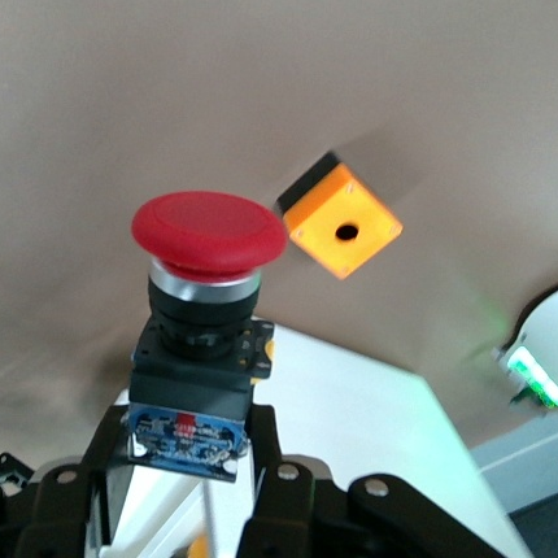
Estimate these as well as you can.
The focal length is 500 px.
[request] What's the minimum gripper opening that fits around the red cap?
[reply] 3.9 cm
